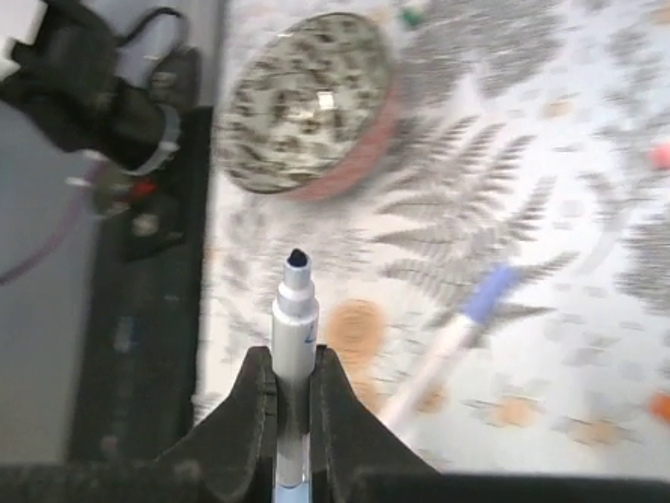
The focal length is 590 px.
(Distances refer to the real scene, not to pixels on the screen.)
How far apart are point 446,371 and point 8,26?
33.0 centimetres

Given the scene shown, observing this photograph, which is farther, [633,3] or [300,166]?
[300,166]

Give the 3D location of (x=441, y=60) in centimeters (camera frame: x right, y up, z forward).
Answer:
(6.5, 11.6, 37.1)

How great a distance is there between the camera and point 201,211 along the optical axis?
0.442m

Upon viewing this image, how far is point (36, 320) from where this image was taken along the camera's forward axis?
0.515 metres

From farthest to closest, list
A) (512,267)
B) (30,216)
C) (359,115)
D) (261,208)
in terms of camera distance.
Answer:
1. (30,216)
2. (261,208)
3. (359,115)
4. (512,267)

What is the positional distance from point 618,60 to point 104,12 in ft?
1.917

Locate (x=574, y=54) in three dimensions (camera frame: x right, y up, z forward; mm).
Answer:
(125, 103, 321)

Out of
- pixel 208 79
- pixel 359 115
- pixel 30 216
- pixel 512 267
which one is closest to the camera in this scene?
pixel 512 267

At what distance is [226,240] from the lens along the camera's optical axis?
41.4 centimetres

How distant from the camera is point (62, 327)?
48.8 centimetres

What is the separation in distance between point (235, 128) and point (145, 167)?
137mm

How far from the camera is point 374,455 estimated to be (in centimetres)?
8.1

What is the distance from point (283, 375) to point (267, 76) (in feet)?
0.966

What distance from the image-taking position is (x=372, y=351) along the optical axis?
1.039ft

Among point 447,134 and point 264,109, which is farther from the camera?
point 264,109

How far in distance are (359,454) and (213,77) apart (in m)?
0.469

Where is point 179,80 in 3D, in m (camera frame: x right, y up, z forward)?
(-0.135, 0.148, 0.514)

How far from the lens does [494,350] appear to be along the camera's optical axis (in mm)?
282

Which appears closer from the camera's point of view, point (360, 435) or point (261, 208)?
point (360, 435)

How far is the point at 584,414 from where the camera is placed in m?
0.250

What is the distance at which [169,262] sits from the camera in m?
0.439

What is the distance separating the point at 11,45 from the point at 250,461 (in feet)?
1.237
